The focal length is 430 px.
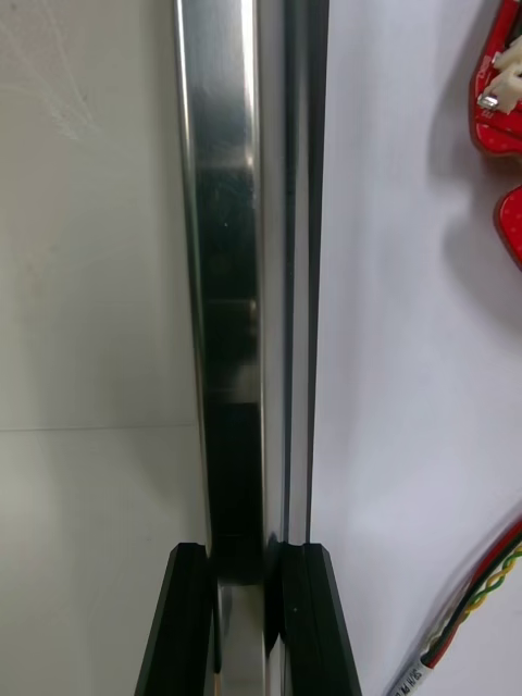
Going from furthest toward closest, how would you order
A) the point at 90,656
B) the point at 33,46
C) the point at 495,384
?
1. the point at 90,656
2. the point at 495,384
3. the point at 33,46

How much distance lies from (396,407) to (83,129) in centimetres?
9.0

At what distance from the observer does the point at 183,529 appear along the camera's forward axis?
116mm

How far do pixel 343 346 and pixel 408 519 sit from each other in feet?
0.17

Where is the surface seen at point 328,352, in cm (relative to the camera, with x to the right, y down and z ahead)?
(1.8, 0.1, 9.8)

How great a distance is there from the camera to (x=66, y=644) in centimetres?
12.9

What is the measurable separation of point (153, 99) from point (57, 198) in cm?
2.8

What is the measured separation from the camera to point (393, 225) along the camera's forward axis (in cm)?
8.9

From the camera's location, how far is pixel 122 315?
96 millimetres

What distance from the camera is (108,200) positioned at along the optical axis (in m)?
0.09

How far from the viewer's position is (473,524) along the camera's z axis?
0.11 meters

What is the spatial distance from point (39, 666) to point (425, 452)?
13.4cm

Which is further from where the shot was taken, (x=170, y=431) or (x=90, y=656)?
(x=90, y=656)

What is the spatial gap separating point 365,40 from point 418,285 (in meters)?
0.05

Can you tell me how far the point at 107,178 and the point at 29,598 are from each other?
0.12 m

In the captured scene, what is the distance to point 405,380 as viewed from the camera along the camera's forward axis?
100 millimetres

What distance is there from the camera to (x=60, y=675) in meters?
0.13

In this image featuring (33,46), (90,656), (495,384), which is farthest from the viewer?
(90,656)

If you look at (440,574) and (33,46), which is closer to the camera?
(33,46)

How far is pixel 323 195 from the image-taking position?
0.09 m

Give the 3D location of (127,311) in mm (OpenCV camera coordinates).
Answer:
(-27, -8, 95)

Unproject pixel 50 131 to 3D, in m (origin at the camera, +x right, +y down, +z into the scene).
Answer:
(-0.040, -0.043, 0.084)

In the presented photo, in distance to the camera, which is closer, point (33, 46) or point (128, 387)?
point (33, 46)
